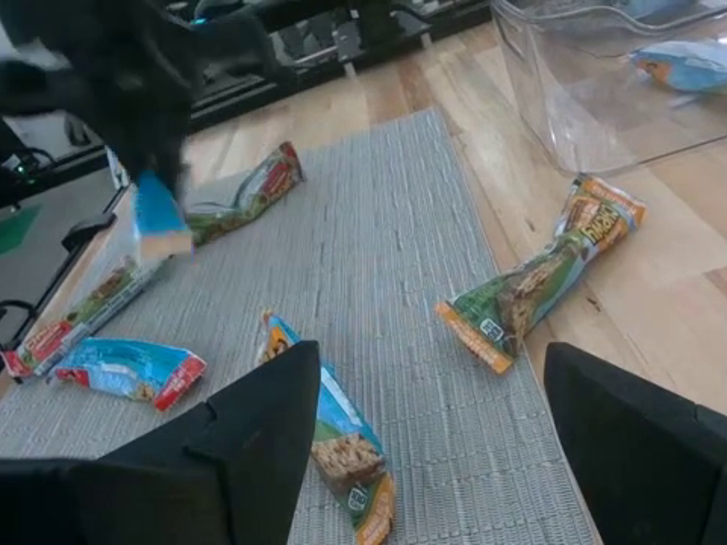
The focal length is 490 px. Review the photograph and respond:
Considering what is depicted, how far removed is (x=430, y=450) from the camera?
0.22m

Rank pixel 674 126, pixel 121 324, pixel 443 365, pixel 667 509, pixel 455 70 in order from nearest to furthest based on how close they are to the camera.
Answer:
1. pixel 667 509
2. pixel 443 365
3. pixel 674 126
4. pixel 121 324
5. pixel 455 70

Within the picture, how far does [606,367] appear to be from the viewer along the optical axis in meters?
0.09

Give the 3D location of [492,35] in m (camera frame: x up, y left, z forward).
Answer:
(0.293, -0.160, 0.599)

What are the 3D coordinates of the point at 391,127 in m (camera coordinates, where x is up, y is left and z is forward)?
(0.145, -0.029, 0.494)

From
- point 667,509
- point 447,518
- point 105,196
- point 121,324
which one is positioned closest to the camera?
point 667,509

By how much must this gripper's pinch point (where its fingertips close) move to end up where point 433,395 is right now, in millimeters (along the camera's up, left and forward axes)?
(-41, -19, 129)

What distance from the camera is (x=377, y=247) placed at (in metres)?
0.35

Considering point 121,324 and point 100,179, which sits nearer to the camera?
point 121,324

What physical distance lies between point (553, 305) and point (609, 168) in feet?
0.44

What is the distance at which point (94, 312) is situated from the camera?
38.5 centimetres

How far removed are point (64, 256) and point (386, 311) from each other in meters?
0.41

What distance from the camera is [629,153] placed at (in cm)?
31.9

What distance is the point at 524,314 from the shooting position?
0.23 m

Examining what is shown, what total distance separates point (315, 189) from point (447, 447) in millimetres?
289

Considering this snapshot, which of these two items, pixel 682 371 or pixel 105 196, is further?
pixel 105 196

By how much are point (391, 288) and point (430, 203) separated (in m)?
0.09

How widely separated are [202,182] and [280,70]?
22.8cm

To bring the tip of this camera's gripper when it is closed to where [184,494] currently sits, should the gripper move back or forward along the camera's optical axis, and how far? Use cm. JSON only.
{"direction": "back", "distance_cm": 5.7}

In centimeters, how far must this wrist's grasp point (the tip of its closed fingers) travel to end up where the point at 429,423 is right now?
13.1

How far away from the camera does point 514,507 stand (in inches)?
7.31

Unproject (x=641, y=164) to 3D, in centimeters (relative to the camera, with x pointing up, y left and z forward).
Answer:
(7.2, -18.4, 31.6)

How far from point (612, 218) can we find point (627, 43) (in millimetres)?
112

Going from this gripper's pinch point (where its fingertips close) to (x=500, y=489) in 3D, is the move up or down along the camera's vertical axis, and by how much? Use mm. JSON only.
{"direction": "down", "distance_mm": 68}

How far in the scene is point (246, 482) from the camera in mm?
66

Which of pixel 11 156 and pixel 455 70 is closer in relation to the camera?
pixel 455 70

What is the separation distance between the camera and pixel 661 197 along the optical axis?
0.938 feet
